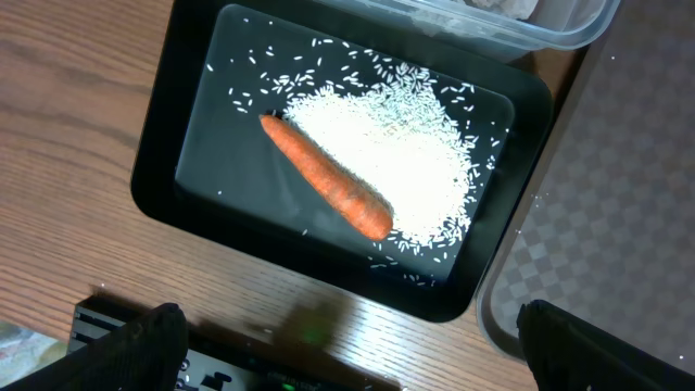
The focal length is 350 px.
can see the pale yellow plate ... NO
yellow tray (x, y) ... Not in frame
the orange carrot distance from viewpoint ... 271 mm
